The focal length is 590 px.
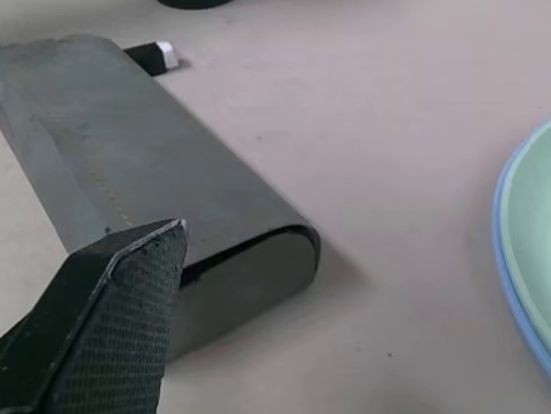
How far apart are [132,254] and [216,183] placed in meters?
0.096

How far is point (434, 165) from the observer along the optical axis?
0.228m

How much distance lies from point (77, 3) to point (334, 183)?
0.230 metres

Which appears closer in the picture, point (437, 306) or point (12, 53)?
point (437, 306)

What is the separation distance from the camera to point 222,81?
0.949 ft

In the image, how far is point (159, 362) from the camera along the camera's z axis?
91 millimetres

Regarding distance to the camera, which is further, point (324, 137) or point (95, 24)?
point (95, 24)

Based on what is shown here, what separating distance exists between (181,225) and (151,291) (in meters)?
0.017

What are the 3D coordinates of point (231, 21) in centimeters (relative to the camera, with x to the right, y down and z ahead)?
(-2.4, -10.6, 34.1)

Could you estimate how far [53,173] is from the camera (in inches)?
7.67

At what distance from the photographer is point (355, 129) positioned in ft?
0.823

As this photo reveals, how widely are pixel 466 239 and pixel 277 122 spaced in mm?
102

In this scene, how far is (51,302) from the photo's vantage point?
0.233ft

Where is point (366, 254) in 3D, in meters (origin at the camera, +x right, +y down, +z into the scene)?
(0.031, 0.016, 0.196)

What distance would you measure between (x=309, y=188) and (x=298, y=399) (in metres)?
0.089

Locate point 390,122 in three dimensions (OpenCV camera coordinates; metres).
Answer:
(0.051, -0.037, 0.254)

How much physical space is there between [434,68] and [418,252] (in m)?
0.132

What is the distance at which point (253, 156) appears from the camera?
0.792 ft

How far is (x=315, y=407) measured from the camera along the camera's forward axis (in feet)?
0.507

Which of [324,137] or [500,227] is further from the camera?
[324,137]

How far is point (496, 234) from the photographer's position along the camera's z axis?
0.156 m

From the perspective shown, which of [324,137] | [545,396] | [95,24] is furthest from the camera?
[95,24]

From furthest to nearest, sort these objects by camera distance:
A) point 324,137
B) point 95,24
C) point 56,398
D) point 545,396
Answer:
point 95,24 → point 324,137 → point 545,396 → point 56,398
